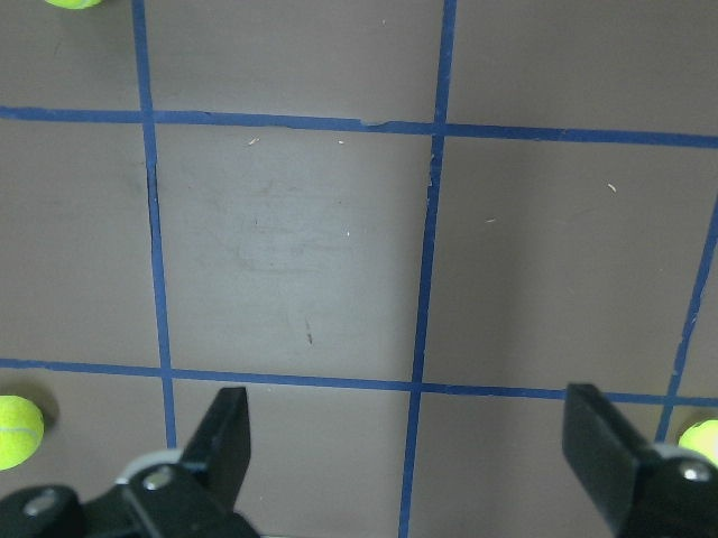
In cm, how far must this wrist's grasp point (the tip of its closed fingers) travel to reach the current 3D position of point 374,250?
30.5

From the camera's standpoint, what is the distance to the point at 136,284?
1.560ft

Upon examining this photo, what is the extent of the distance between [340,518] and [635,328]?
1.145 ft

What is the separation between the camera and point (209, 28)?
408mm

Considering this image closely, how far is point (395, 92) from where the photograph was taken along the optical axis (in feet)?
1.37

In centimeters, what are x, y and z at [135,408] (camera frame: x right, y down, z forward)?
(-22.9, 13.9, 51.6)

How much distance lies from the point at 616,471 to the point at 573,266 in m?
0.37

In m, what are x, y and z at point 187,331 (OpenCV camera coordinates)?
(-0.168, 0.060, 0.488)

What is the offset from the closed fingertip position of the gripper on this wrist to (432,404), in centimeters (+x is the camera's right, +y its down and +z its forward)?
(5.0, 9.3, 34.4)

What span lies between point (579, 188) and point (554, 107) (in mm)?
71

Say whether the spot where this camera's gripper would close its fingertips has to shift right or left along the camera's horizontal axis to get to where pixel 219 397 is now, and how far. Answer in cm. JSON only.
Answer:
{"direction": "left", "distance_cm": 5.0}

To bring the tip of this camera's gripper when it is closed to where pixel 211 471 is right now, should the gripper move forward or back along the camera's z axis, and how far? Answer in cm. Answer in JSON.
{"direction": "back", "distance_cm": 4.9}

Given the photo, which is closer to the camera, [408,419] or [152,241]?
[152,241]

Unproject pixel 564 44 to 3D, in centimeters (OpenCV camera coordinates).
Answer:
(15.1, -17.2, 40.4)

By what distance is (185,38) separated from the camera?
1.349 feet

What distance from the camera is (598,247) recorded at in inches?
17.76

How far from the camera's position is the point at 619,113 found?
41.8 centimetres

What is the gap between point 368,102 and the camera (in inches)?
16.60

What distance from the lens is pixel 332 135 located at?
0.43 metres

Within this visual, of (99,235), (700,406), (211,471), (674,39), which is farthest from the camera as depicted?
(700,406)

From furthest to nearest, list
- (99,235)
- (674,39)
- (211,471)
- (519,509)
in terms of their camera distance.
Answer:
1. (519,509)
2. (99,235)
3. (674,39)
4. (211,471)

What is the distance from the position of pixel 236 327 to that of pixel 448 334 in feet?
0.64

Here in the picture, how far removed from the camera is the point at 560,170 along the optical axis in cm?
43.3

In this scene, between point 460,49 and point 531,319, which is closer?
point 460,49

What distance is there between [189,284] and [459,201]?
0.823 ft

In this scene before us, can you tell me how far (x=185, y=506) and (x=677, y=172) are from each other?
0.46 meters
